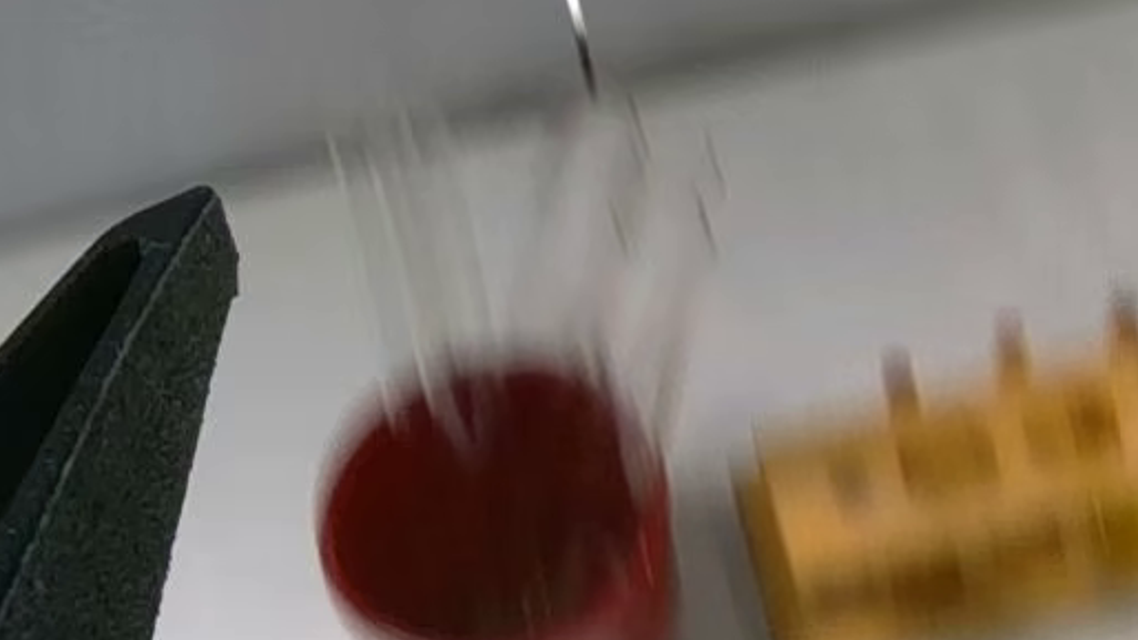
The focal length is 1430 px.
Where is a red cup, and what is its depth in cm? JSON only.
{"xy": [492, 490], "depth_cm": 36.9}
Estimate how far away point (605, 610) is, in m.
0.313
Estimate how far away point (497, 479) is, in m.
0.368
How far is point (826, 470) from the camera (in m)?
0.328
